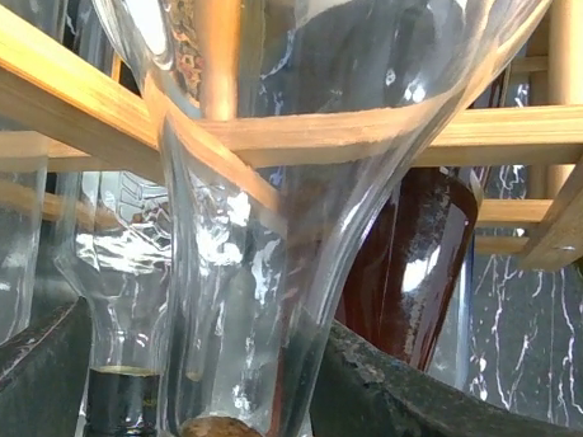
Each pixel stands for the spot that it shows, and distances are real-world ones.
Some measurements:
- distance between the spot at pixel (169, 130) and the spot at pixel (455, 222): 12.4 centimeters
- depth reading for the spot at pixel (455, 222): 19.7 centimeters
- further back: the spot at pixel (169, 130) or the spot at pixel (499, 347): the spot at pixel (499, 347)
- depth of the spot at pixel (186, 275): 10.4 centimeters
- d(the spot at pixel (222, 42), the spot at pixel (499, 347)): 39.3 centimeters
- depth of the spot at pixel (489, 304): 43.0 centimeters
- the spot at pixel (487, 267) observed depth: 43.1 centimeters
